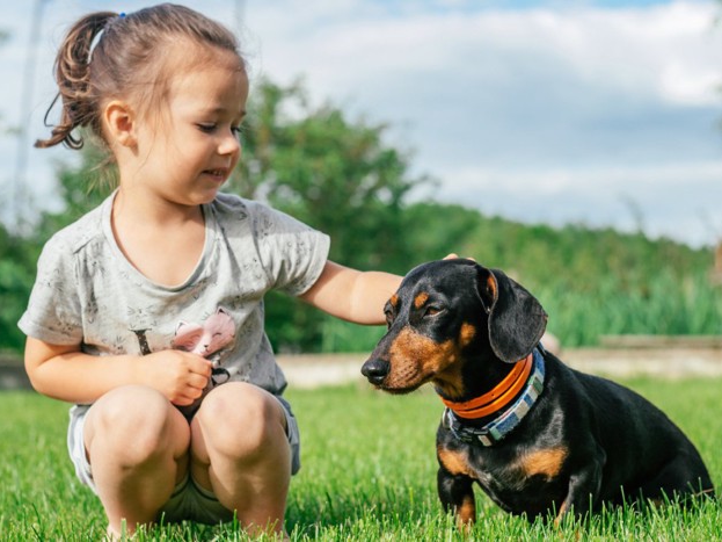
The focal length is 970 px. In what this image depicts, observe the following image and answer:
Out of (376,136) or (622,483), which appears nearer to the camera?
(622,483)

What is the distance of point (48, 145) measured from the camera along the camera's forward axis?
3067 millimetres

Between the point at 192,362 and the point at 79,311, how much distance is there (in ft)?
1.48

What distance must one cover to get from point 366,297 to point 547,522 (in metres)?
0.84

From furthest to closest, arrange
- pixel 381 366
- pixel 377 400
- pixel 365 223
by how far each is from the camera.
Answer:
pixel 365 223
pixel 377 400
pixel 381 366

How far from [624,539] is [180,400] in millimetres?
1253

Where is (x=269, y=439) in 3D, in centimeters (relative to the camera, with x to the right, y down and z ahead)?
(-25, 46, 264)

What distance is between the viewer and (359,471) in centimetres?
416

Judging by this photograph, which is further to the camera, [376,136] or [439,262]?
[376,136]

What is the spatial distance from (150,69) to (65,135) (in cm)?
43

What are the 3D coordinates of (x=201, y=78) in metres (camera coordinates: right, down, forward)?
(-0.45, -0.54, 2.73)

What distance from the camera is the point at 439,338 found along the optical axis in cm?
263

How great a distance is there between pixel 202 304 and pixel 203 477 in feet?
1.64

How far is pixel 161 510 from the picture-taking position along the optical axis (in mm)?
2900

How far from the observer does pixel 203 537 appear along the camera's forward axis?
3.10 m

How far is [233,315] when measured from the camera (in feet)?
9.47

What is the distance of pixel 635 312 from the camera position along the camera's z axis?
458 inches

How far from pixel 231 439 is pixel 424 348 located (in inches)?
22.4

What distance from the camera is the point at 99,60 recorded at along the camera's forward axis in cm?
294

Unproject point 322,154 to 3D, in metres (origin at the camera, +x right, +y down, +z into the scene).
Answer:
(-0.57, -1.73, 14.49)

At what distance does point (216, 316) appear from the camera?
9.34ft

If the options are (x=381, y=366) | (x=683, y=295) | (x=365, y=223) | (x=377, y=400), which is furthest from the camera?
(x=365, y=223)

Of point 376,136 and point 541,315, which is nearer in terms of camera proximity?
point 541,315
